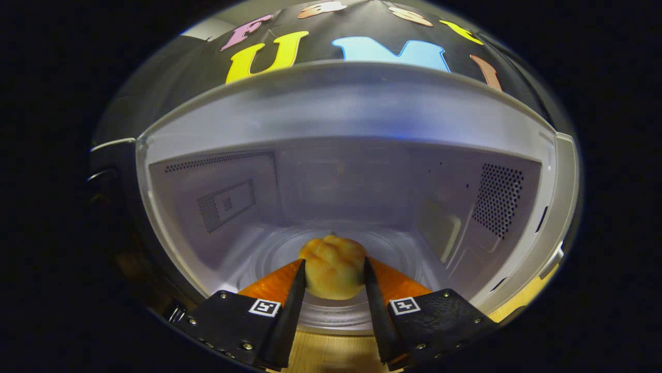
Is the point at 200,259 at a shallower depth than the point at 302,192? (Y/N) Y
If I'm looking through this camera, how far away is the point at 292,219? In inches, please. 12.9 in
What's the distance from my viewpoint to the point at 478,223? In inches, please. 4.2 in
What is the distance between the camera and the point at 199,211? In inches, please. 5.2 in
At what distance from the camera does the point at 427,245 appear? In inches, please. 8.4 in
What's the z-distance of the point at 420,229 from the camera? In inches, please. 9.9 in
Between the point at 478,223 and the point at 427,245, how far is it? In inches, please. 4.8 in
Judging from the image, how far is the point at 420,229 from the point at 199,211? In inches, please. 12.2 in
